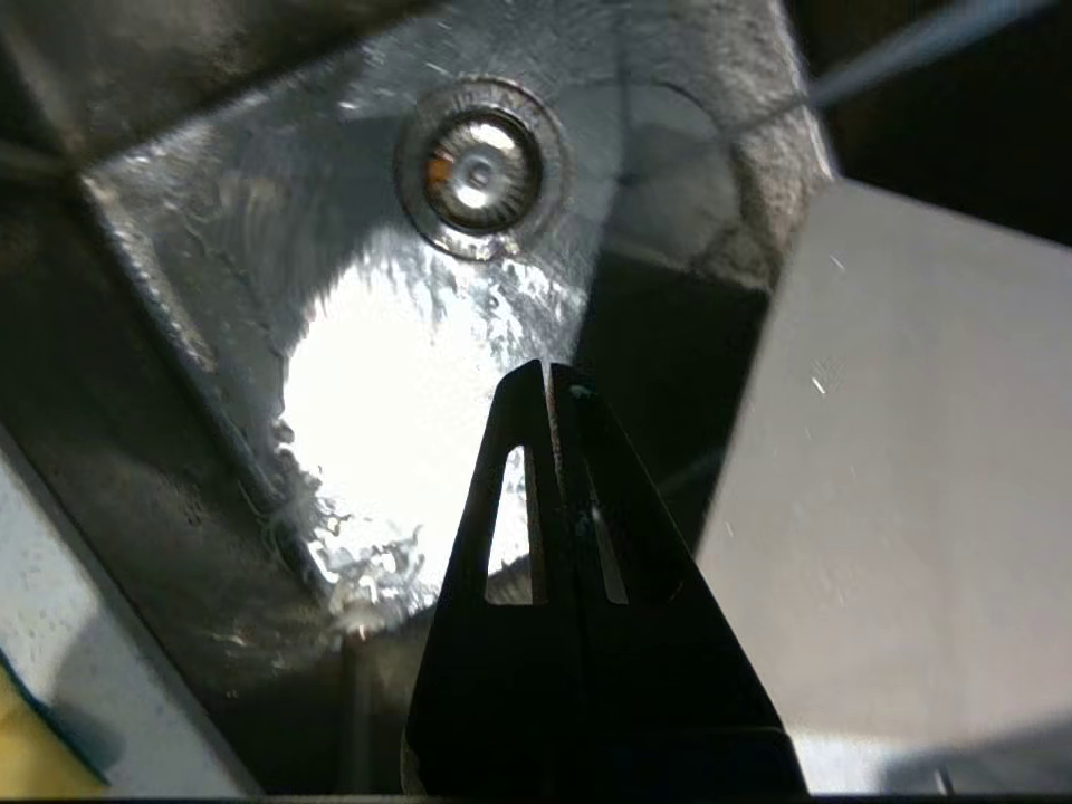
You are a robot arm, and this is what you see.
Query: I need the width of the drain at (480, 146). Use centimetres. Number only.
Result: 11.3
